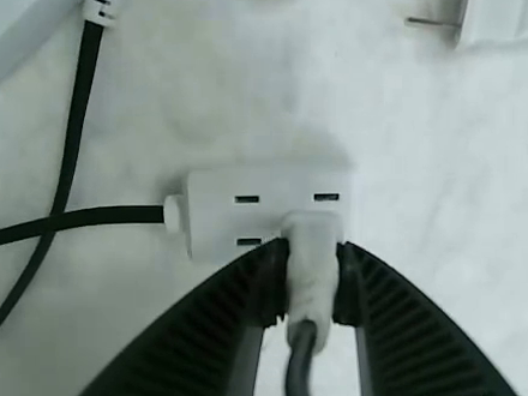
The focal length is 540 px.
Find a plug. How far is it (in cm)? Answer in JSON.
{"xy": [309, 281], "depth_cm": 12.2}
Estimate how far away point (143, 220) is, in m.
0.169
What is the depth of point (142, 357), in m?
0.093
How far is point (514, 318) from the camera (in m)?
0.170
